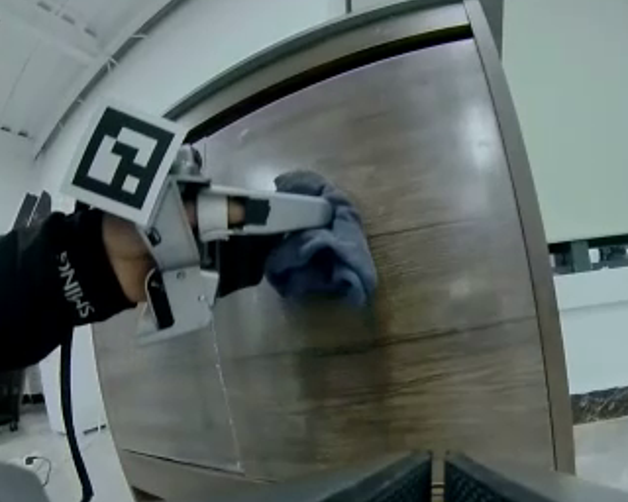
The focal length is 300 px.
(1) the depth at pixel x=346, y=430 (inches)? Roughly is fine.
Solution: 10
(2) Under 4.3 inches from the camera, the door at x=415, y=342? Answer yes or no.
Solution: No
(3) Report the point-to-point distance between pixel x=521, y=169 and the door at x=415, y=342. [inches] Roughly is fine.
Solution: 7
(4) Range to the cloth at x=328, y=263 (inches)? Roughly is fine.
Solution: 10
